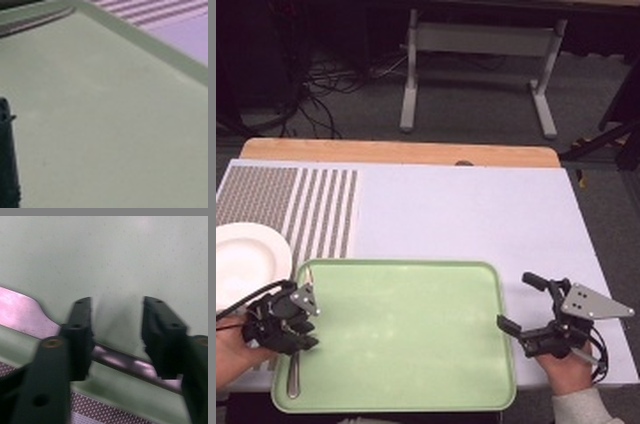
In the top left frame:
Query: From this vantage point, how far off is the spot at (124, 73)? Use cm.
Result: 32.4
Query: In this picture, how far from the camera is the spot at (64, 79)? Use cm.
Result: 32.6
Query: how far away is the spot at (174, 21) from the camera in this shot
Use cm.
Result: 40.6
Query: I want to know how far the spot at (23, 122) is from the camera. Use cm.
Result: 28.6
Query: closest to cam between the spot at (73, 122) and the spot at (124, 13)?
Result: spot at (73, 122)
